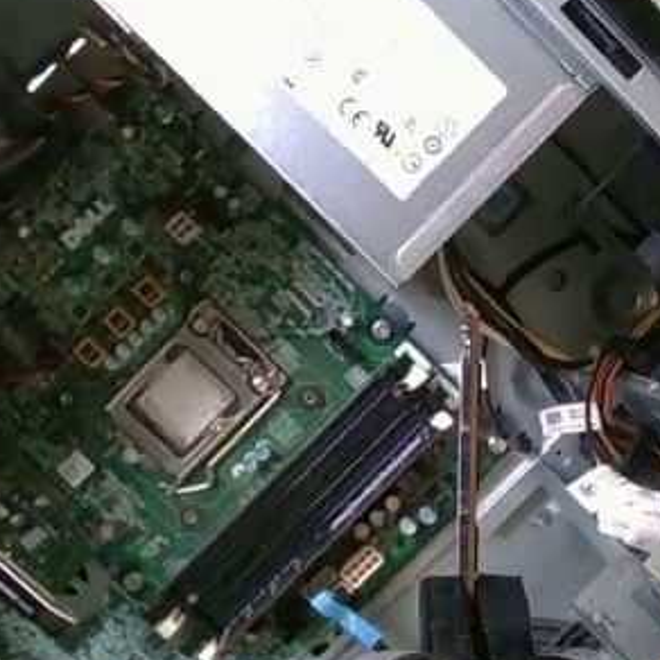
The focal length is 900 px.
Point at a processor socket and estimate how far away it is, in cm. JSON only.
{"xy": [209, 385], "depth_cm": 38.6}
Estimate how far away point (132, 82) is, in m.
0.37
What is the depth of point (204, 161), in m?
0.38
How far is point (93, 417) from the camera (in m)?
0.39
